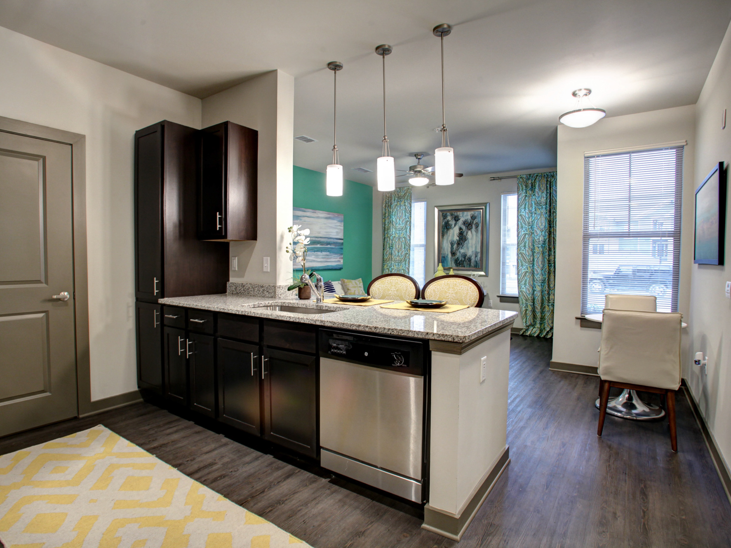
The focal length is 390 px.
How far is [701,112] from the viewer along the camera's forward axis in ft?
11.2

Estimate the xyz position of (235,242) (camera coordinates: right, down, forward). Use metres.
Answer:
(-1.13, -0.27, 3.44)

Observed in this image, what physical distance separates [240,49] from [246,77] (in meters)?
0.48

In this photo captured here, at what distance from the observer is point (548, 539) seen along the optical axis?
5.55ft

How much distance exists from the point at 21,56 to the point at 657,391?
484 cm

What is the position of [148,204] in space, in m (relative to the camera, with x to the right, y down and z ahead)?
(-1.73, -0.55, 3.15)

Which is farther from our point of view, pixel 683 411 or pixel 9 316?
pixel 683 411

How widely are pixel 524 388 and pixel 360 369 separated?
2.46 metres

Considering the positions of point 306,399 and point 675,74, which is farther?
point 675,74

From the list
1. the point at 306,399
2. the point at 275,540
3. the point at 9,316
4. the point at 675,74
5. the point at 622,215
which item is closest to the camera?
the point at 275,540

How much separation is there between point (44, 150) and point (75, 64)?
72cm

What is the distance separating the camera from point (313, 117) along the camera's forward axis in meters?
4.19

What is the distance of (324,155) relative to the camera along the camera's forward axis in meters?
5.83

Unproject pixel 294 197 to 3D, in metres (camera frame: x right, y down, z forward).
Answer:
(-1.15, -1.23, 6.37)

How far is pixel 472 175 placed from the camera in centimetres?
718

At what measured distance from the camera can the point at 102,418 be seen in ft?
9.63

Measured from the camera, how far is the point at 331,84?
11.1ft

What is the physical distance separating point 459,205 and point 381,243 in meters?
1.80

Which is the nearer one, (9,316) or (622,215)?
(9,316)

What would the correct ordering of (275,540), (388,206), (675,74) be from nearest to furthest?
(275,540), (675,74), (388,206)

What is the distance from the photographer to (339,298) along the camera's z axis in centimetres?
288

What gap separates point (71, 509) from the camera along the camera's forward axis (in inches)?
73.2

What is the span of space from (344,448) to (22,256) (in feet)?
8.25
